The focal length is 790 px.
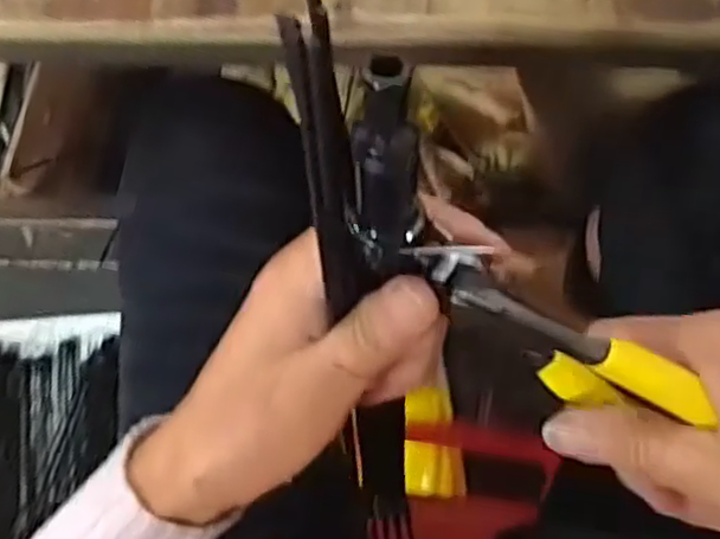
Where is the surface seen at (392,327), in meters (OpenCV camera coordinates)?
(0.011, 0.017, 0.251)

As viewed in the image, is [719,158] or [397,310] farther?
[719,158]

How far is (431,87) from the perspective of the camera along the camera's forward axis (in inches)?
39.27

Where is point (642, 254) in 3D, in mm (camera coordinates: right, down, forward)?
(159, -9, 433)

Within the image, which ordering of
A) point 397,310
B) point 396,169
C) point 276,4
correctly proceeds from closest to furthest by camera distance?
1. point 396,169
2. point 397,310
3. point 276,4

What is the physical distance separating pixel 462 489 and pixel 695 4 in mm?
779

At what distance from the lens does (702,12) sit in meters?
0.360

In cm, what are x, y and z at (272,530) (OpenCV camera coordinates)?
(-5.0, 15.4, 51.1)

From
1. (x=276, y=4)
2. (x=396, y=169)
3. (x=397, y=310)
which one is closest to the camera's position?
(x=396, y=169)

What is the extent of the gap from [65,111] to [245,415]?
779mm

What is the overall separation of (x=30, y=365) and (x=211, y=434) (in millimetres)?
948

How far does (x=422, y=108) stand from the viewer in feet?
3.595

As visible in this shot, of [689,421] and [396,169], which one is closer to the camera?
[396,169]

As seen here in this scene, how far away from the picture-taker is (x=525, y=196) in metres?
0.983

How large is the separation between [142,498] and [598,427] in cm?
15.6

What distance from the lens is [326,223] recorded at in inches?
9.58

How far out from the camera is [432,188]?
3.344 feet

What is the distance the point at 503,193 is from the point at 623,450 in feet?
2.416

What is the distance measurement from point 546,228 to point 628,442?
0.721 m

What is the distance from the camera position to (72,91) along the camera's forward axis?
0.940 meters

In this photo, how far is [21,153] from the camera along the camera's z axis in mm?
947

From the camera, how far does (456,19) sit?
0.373 meters

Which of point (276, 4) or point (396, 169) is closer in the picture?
point (396, 169)
